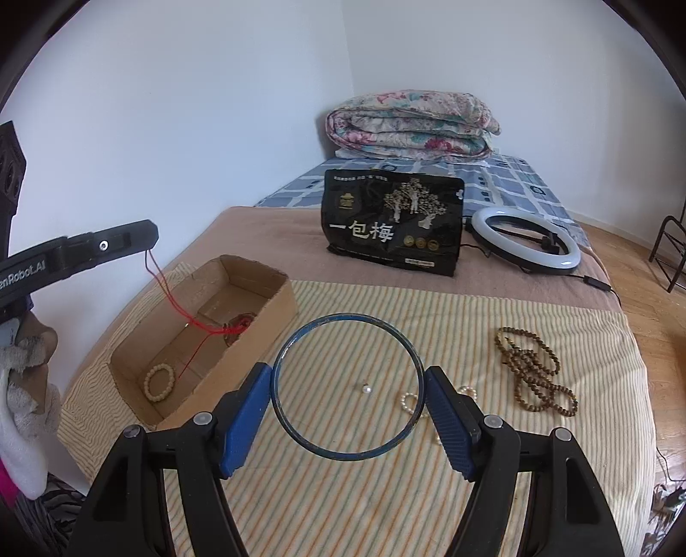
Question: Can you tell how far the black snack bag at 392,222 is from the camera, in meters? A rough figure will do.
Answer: 0.40 m from the camera.

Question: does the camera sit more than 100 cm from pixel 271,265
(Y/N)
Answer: N

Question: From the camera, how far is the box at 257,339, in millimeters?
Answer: Estimated at 298 mm.

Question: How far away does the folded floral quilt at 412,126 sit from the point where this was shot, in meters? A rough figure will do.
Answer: Estimated at 0.90 m.

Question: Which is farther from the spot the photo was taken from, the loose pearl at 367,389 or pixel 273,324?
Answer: Pixel 273,324 lies farther out.

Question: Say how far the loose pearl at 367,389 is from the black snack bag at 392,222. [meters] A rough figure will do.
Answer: I'd say 0.26 m.

